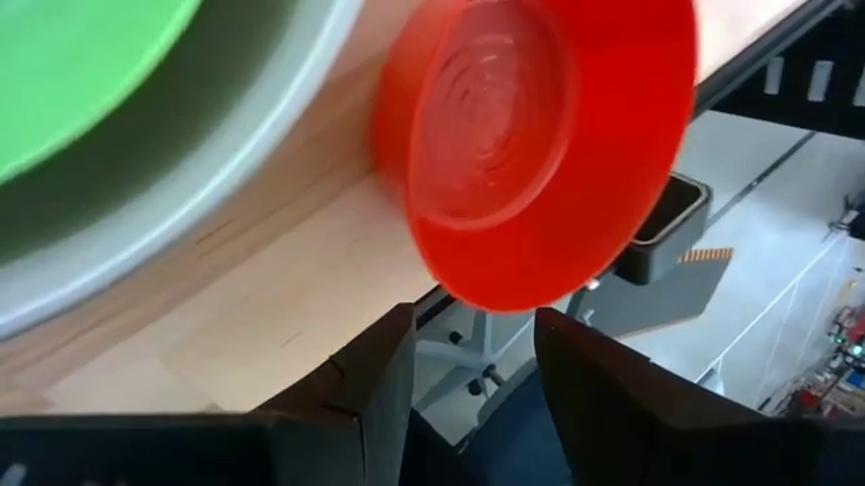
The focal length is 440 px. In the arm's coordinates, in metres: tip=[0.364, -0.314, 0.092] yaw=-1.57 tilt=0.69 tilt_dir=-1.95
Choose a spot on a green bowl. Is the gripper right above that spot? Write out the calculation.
Green bowl: at (52, 51)
Where the gripper would land: (350, 218)
Offset right in the picture ≈ -0.061 m
Offset up in the picture ≈ 0.062 m
Picture right, in the arm's axes = (cos(yaw), sin(yaw)) = (cos(-1.57), sin(-1.57)) = (0.001, -1.000)
Picture up, in the arm's axes = (-sin(yaw), cos(yaw)) = (1.000, 0.001)
Move = offset right · picture right + offset up · picture up = -0.061 · (0.001, -1.000) + 0.062 · (1.000, 0.001) = (0.062, 0.061) m
Target = tip + move = (0.364, -0.314) + (0.062, 0.061) = (0.426, -0.253) m
Length of the move = √(0.062² + 0.061²) = 0.087 m
Lined up (within 0.02 m)? 0.087 ≥ 0.02, so no
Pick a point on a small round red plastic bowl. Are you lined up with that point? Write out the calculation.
Small round red plastic bowl: at (533, 110)
Where the gripper would land: (350, 218)
Offset right in the picture ≈ 0.083 m
Offset up in the picture ≈ 0.025 m
Picture right, in the arm's axes = (cos(yaw), sin(yaw)) = (cos(-1.57), sin(-1.57)) = (0.001, -1.000)
Picture up, in the arm's axes = (-sin(yaw), cos(yaw)) = (1.000, 0.001)
Move = offset right · picture right + offset up · picture up = 0.083 · (0.001, -1.000) + 0.025 · (1.000, 0.001) = (0.025, -0.083) m
Target = tip + move = (0.364, -0.314) + (0.025, -0.083) = (0.389, -0.397) m
Length of the move = √(0.025² + (-0.083)²) = 0.087 m
Lined up (within 0.02 m)? 0.087 ≥ 0.02, so no
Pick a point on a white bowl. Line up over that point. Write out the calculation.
White bowl: at (97, 209)
Where the gripper would land: (350, 218)
Offset right in the picture ≈ -0.062 m
Offset up in the picture ≈ 0.047 m
Picture right, in the arm's axes = (cos(yaw), sin(yaw)) = (cos(-1.57), sin(-1.57)) = (0.001, -1.000)
Picture up, in the arm's axes = (-sin(yaw), cos(yaw)) = (1.000, 0.001)
Move = offset right · picture right + offset up · picture up = -0.062 · (0.001, -1.000) + 0.047 · (1.000, 0.001) = (0.047, 0.062) m
Target = tip + move = (0.364, -0.314) + (0.047, 0.062) = (0.411, -0.252) m
Length of the move = √(0.047² + 0.062²) = 0.078 m
Already lined up (within 0.02 m)? 0.078 ≥ 0.02, so no
